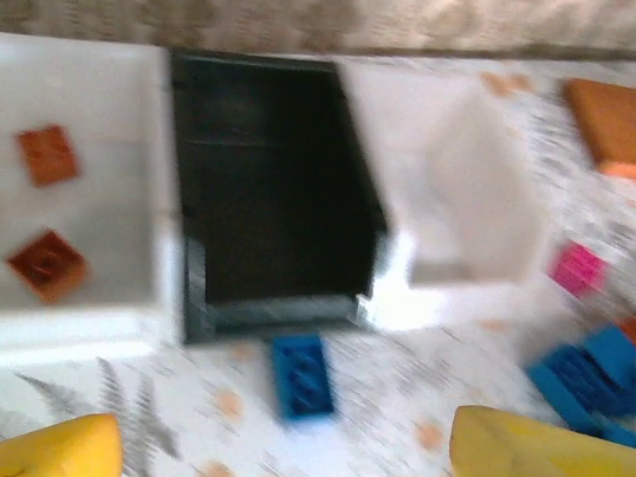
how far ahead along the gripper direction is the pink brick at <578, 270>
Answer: Estimated 10.2 inches.
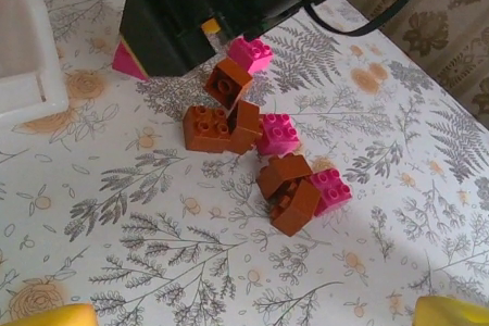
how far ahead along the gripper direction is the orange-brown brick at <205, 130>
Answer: Estimated 9.3 inches.
